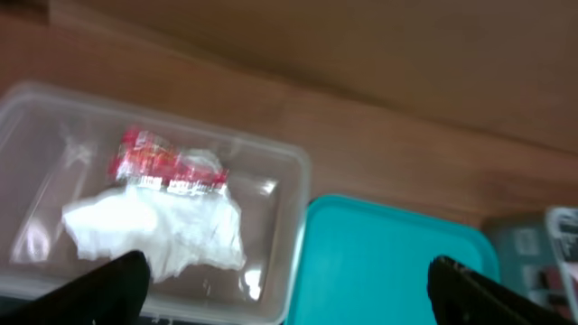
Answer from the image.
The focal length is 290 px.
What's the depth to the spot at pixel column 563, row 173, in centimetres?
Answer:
54.9
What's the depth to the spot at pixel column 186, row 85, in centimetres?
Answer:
45.1
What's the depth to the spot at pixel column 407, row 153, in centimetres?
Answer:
49.1
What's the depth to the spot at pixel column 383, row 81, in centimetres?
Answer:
45.2
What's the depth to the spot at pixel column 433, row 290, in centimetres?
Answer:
9.3
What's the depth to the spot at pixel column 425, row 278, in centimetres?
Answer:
41.5
